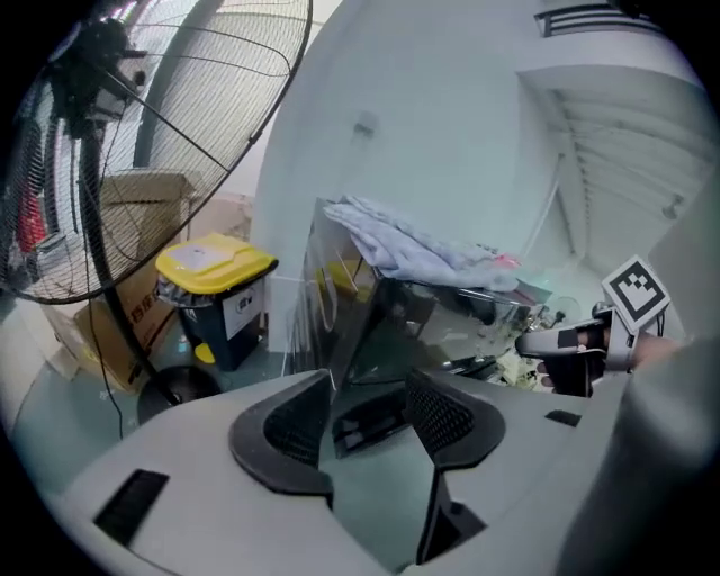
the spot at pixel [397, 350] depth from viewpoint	14.7 centimeters
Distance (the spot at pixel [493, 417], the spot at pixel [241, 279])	68.4 centimeters
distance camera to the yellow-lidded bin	46.3 centimeters
